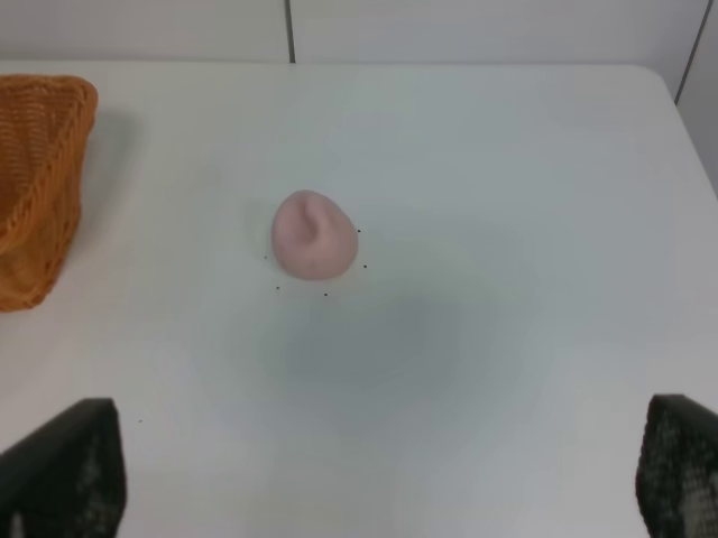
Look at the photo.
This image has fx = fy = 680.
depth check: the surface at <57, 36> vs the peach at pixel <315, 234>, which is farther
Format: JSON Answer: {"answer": "surface at <57, 36>"}
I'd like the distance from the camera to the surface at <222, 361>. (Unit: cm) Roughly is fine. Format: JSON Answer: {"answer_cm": 45}
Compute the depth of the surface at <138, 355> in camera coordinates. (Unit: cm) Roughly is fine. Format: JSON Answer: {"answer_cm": 46}
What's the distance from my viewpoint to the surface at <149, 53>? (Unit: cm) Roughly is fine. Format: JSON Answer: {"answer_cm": 72}
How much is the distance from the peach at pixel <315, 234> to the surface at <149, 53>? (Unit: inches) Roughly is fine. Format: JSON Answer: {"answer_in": 14}
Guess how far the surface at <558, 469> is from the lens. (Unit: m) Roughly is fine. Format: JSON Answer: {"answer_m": 0.40}
